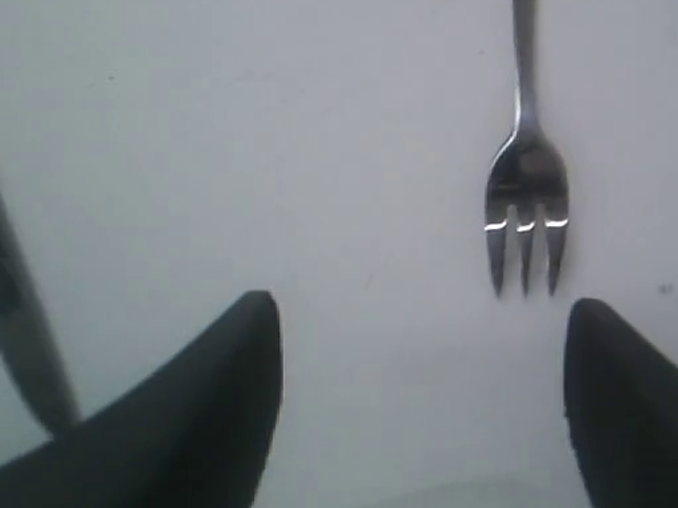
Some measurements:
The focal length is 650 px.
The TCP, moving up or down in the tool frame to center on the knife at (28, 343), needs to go 4.6 cm down.
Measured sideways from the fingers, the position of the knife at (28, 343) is 12.8 cm left.
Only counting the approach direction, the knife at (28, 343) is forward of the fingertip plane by 8.8 cm.
